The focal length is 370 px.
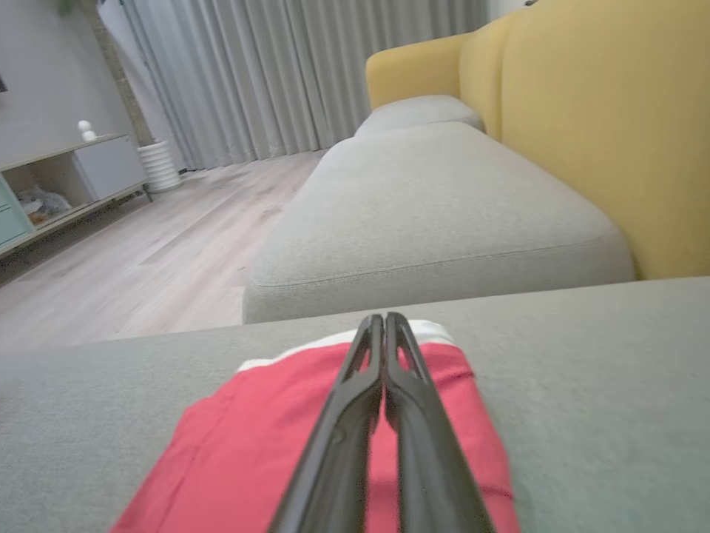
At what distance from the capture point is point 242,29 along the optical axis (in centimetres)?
323.6

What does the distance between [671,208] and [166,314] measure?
4.285 ft

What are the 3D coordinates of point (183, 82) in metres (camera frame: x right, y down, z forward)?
(-1.542, -1.649, 3.487)

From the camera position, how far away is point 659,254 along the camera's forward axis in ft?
1.446

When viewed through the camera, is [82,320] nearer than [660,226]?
No

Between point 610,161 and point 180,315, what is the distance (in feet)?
3.938

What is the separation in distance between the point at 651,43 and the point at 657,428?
0.496 meters

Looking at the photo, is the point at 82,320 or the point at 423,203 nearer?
the point at 423,203

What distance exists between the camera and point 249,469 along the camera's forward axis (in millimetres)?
162

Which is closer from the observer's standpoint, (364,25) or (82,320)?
(82,320)

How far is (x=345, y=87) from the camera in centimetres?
332.9

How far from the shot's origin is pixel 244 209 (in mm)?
2179

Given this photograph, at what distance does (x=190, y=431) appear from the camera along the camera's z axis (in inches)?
7.71

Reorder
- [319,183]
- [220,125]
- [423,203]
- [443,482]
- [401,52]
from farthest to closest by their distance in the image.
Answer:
[220,125] → [401,52] → [319,183] → [423,203] → [443,482]

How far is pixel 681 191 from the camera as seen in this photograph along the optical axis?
398 mm

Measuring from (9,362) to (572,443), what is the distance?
0.533 meters

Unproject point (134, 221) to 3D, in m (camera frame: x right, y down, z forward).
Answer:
(-1.410, -0.282, 2.441)

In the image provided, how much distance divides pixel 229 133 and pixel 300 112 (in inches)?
28.60

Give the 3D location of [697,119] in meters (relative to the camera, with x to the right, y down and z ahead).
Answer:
(0.365, -0.159, 0.366)

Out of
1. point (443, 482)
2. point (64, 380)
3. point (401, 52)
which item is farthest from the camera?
point (401, 52)

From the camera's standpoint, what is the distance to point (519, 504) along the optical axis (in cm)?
14.9

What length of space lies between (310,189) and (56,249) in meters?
2.146

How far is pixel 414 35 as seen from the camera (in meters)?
3.075
